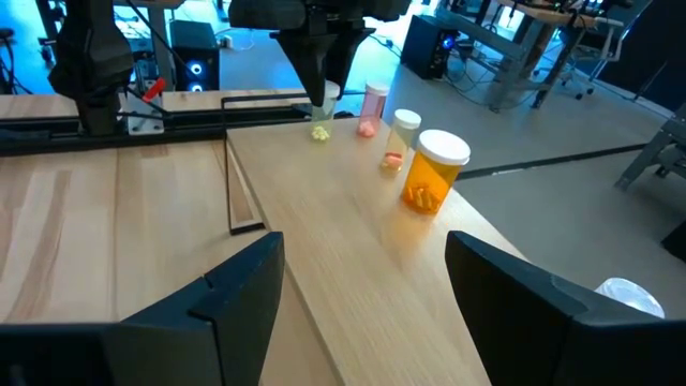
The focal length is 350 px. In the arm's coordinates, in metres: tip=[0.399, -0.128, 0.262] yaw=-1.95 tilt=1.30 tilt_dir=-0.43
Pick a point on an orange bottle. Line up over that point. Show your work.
Orange bottle: at (431, 172)
Going straight down, the gripper lands: below the image
Gap right in the image ≈ 0.080 m
Gap up in the image ≈ 0.170 m
Image right, in the arm's axes = (cos(yaw), sin(yaw)) = (cos(-1.95), sin(-1.95)) = (-0.370, -0.929)
Image up, in the arm's axes = (-sin(yaw), cos(yaw)) = (0.929, -0.370)
Move = gap right × image right + gap up × image up = 0.080 × (-0.370, -0.929) + 0.170 × (0.929, -0.370) = (0.128, -0.137) m
Goal = tip + move = (0.399, -0.128) + (0.128, -0.137) = (0.527, -0.265) m
Length of the move = √(0.128² + (-0.137)²) = 0.187 m
Lined up before moving (within 0.02 m)? 0.187 ≥ 0.02, so no
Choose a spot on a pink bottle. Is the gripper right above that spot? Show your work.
Pink bottle: at (371, 112)
Going straight down, the gripper lands: below the image
Gap right in the image ≈ 0.038 m
Gap up in the image ≈ 0.296 m
Image right, in the arm's axes = (cos(yaw), sin(yaw)) = (cos(-1.95), sin(-1.95)) = (-0.370, -0.929)
Image up, in the arm's axes = (-sin(yaw), cos(yaw)) = (0.929, -0.370)
Move = gap right × image right + gap up × image up = 0.038 × (-0.370, -0.929) + 0.296 × (0.929, -0.370) = (0.261, -0.145) m
Goal = tip + move = (0.399, -0.128) + (0.261, -0.145) = (0.660, -0.273) m
Length of the move = √(0.261² + (-0.145)²) = 0.299 m
Lined up (within 0.02 m)? 0.299 ≥ 0.02, so no
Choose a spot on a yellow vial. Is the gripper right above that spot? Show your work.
Yellow vial: at (321, 131)
Going straight down, the gripper lands: below the image
Gap right in the image ≈ -0.015 m
Gap up in the image ≈ 0.268 m
Image right, in the arm's axes = (cos(yaw), sin(yaw)) = (cos(-1.95), sin(-1.95)) = (-0.370, -0.929)
Image up, in the arm's axes = (-sin(yaw), cos(yaw)) = (0.929, -0.370)
Move = gap right × image right + gap up × image up = -0.015 × (-0.370, -0.929) + 0.268 × (0.929, -0.370) = (0.255, -0.085) m
Goal = tip + move = (0.399, -0.128) + (0.255, -0.085) = (0.654, -0.213) m
Length of the move = √(0.255² + (-0.085)²) = 0.269 m
Lined up (within 0.02 m)? 0.269 ≥ 0.02, so no
